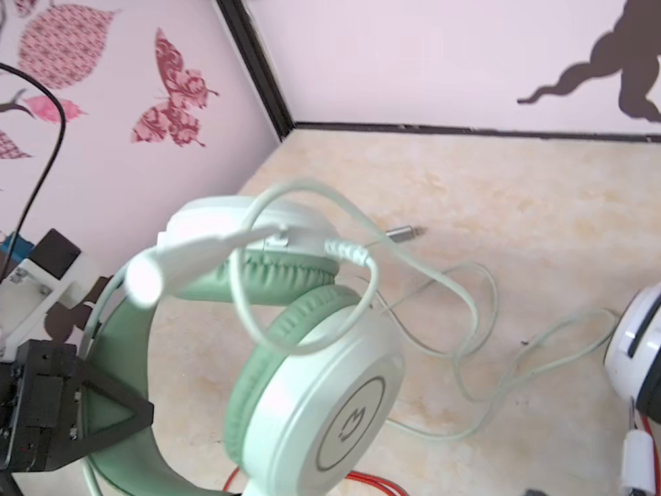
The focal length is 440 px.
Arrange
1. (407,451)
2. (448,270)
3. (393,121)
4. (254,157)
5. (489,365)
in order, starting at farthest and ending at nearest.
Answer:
(254,157) > (393,121) > (448,270) > (489,365) > (407,451)

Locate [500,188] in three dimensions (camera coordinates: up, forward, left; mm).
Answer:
(70, 586, -212)

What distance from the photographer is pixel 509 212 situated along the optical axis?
1.819 feet

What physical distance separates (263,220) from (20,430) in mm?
186

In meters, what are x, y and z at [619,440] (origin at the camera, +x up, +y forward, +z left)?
(-0.141, 0.360, -0.222)

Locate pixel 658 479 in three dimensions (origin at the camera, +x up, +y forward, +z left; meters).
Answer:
(-0.155, 0.332, -0.232)

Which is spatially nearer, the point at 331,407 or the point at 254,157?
the point at 331,407

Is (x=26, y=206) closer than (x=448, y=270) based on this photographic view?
No

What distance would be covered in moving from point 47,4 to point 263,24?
0.35 metres

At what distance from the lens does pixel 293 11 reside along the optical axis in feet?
2.47

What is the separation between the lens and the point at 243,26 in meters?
0.80

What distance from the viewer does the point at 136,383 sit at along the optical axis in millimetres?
297

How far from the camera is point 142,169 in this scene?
2.391 feet

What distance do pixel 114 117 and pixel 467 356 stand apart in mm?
602

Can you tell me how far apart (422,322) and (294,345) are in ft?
1.11

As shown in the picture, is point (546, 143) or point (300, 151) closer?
point (546, 143)

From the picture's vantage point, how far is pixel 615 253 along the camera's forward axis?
1.545ft

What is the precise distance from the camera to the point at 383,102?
0.78 meters

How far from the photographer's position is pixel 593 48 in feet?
1.86

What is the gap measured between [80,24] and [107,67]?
0.06 m

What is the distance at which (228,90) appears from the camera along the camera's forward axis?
833 mm

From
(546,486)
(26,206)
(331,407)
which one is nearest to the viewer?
(331,407)

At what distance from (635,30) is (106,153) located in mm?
712
